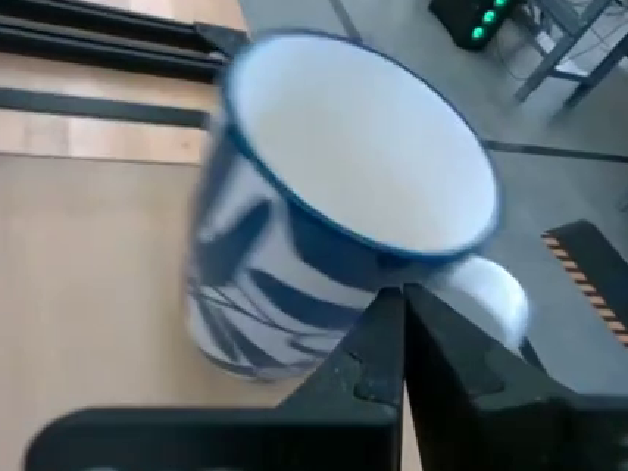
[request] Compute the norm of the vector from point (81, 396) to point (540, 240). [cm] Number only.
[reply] 208.1
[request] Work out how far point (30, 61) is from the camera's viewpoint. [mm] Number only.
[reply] 445
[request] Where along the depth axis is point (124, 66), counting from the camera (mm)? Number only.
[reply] 484
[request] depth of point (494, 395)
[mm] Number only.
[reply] 59
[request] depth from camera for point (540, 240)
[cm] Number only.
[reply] 203.6
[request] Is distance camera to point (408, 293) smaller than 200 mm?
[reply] yes
